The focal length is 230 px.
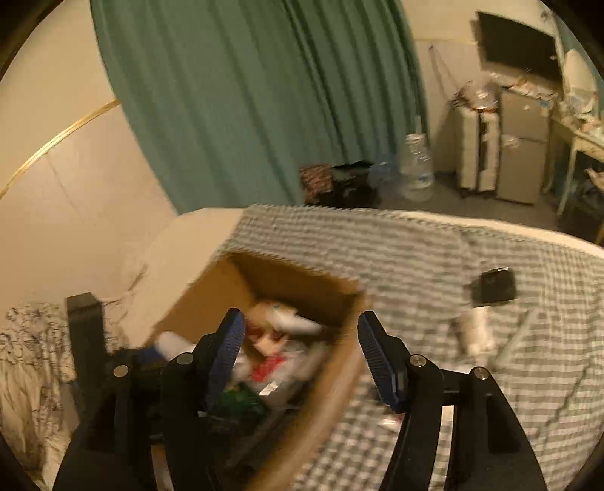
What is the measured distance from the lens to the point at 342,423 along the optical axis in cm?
24.5

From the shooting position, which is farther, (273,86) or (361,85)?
(361,85)

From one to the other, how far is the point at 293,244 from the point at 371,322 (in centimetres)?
41.2

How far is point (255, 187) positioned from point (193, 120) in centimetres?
52.6

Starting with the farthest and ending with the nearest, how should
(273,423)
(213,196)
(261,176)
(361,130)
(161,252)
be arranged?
(361,130) → (261,176) → (213,196) → (161,252) → (273,423)

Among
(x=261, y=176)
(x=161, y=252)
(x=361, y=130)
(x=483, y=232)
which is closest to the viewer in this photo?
(x=483, y=232)

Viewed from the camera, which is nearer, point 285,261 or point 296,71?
point 285,261

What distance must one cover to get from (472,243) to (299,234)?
0.369 m

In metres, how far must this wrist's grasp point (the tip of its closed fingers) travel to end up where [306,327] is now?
0.186

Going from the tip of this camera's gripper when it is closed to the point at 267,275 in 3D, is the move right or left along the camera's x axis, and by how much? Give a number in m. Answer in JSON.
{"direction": "left", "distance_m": 0.052}

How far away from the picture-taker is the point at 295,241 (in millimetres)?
513

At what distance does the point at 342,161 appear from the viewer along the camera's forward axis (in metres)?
2.083

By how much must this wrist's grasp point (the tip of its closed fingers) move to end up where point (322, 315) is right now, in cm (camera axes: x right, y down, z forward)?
(2.7, 4.9, 18.5)

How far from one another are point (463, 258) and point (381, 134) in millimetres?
1789

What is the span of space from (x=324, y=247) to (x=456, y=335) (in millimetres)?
302

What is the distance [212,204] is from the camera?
1051 mm

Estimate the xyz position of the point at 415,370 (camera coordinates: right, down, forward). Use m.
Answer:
(0.043, 0.044, 0.072)

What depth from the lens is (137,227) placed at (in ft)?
2.268

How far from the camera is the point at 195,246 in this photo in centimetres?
64.5

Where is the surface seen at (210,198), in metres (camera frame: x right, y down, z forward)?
(-0.439, -0.266, 1.034)

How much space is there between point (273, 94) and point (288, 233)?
1308 millimetres

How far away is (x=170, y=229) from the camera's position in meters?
0.785

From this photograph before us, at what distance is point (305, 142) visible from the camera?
1.728m

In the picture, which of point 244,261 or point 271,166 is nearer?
point 244,261

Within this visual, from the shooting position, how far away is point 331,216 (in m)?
0.513

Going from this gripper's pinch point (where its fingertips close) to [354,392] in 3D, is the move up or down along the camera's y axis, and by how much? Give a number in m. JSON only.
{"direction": "down", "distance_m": 0.152}

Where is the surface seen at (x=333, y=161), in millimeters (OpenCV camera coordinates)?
(299, -885, 2093)
